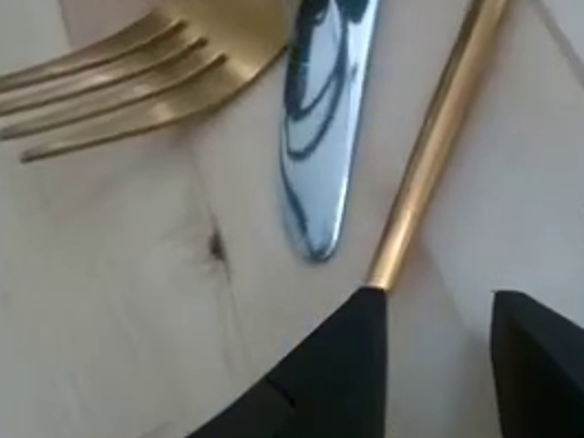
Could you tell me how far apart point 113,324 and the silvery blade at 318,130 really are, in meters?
Roughly 0.042 meters.
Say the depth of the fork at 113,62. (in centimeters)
It's 12.3 centimeters away.
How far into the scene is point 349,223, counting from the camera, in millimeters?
Roughly 109 millimeters.
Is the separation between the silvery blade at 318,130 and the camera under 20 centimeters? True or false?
True.
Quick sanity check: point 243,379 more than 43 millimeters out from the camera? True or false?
True.
